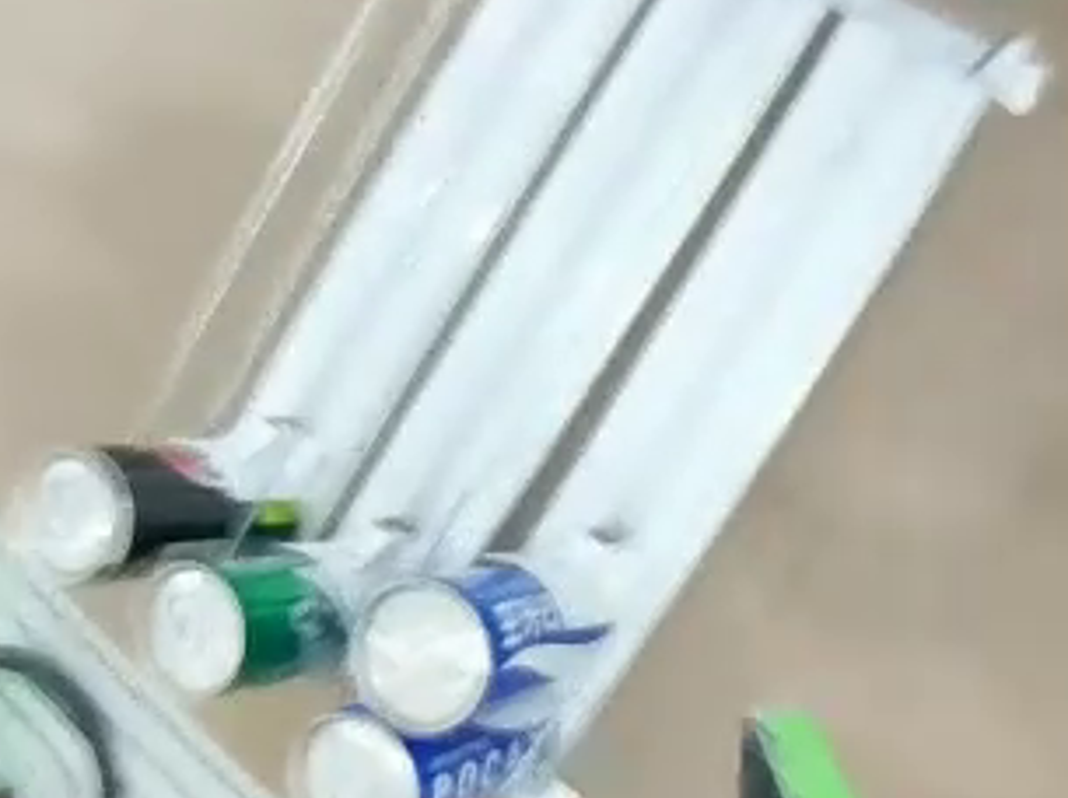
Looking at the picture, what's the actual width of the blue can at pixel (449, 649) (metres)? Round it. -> 0.05 metres, roughly.
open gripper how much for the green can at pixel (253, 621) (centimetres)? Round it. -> About 5 centimetres, judging by the image.
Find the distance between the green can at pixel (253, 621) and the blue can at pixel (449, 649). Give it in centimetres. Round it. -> They're about 8 centimetres apart.
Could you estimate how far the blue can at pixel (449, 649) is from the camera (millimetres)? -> Estimated at 412 millimetres.
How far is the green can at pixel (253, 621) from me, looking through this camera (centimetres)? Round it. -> 45 centimetres or so.
